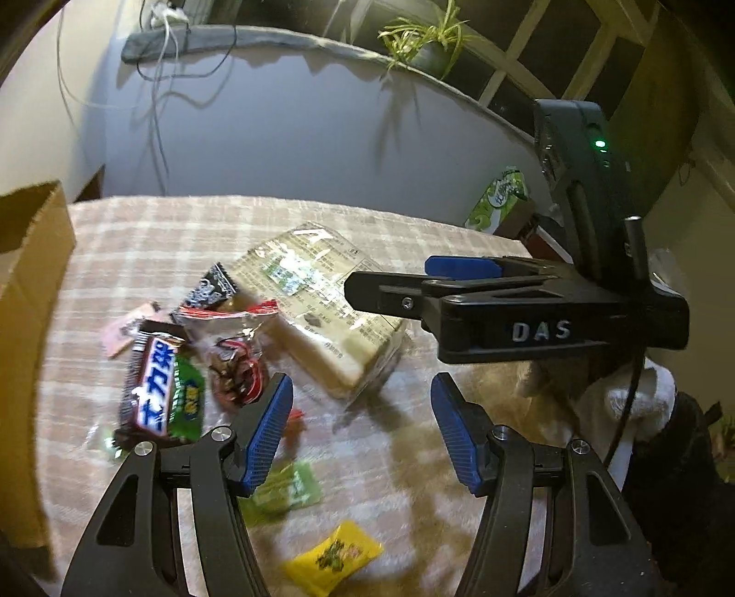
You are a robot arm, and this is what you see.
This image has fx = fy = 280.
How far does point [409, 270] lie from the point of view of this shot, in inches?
10.8 inches
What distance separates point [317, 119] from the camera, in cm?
53.7 centimetres
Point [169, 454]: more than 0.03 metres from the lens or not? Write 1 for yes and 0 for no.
1
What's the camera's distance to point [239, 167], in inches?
22.3 inches
